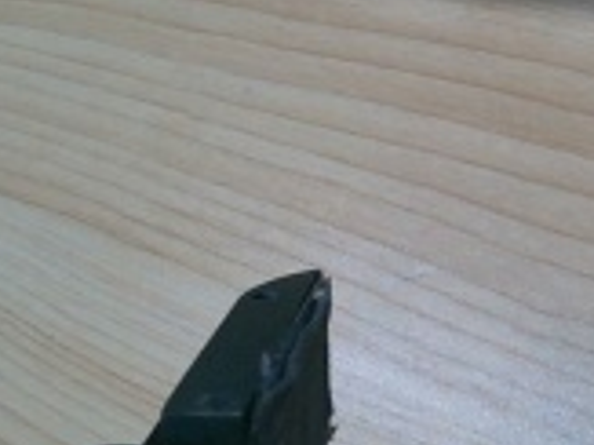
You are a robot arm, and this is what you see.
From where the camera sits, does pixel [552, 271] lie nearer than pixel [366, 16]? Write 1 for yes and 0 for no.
1

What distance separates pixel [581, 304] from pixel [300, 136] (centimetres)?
8.1 centimetres

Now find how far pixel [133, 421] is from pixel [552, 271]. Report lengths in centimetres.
8.7 centimetres

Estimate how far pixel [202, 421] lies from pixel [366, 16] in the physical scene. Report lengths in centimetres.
15.5 centimetres

